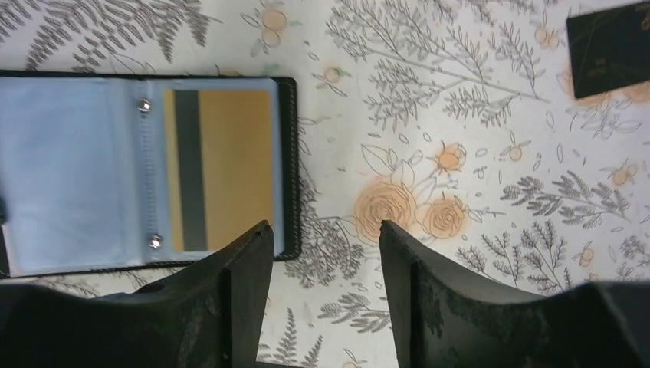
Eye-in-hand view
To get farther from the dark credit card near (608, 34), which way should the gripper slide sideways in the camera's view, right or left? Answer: Left.
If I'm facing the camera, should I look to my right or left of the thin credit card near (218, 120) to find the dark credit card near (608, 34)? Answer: Left.
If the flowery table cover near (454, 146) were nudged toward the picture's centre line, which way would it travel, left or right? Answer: Left.
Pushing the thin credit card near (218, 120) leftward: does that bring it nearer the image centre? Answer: No.
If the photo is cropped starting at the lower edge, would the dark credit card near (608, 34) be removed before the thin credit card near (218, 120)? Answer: No.
